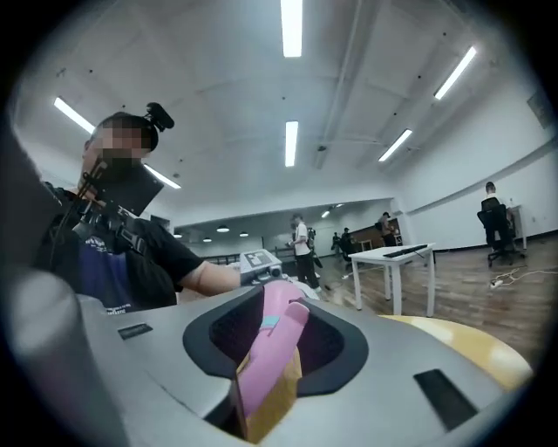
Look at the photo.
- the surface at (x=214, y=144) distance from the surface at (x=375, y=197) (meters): 5.575
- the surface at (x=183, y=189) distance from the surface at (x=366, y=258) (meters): 6.113
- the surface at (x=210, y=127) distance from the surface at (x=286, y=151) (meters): 1.951
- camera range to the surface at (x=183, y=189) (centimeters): 459.5
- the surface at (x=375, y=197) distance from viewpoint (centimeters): 417.3
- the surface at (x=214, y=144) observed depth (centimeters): 307.3
